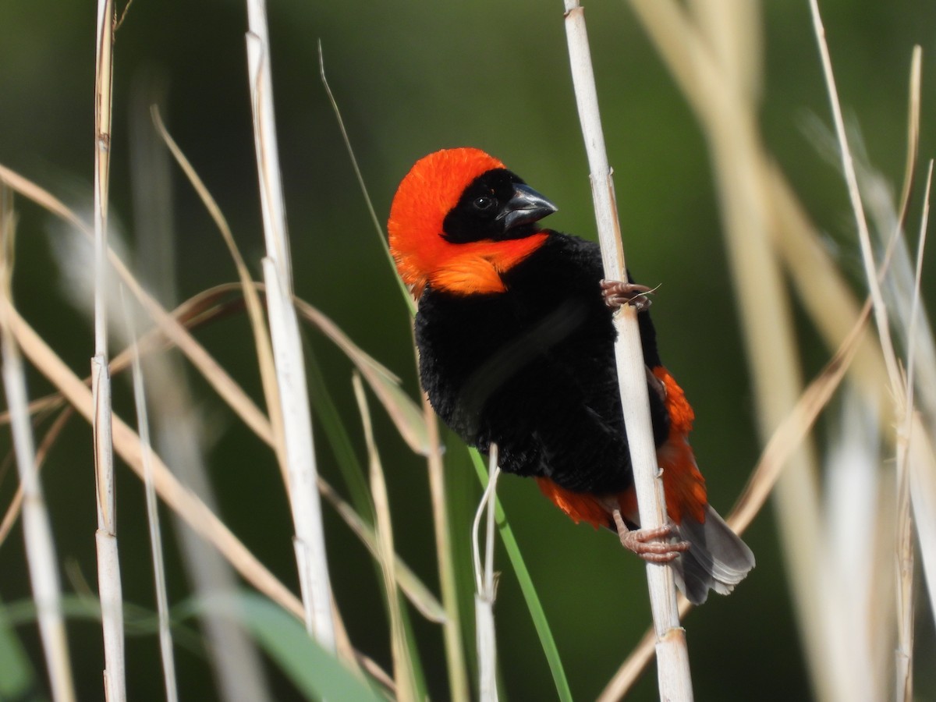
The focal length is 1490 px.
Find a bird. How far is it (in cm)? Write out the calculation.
Position in the image: (544, 360)
Endpoints: (410, 169), (721, 593)
Apparent size = √((721 − 410)² + (593 − 169)²) = 526 px
Real size ≈ 11.4 cm
Depth = focal length × real size / apparent size = 1490 × 11.4 / 526 = 32.3 cm
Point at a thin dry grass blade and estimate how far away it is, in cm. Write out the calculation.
Position in the image: (244, 281)
Endpoints: (154, 104), (286, 481)
Apparent size = √((286 − 154)² + (481 − 104)²) = 399 px
Real size ≈ 7.0 cm
Depth = focal length × real size / apparent size = 1490 × 7.0 / 399 = 26.1 cm
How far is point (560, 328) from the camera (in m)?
0.318
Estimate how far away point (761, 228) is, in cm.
28.7
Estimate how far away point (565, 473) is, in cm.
32.7
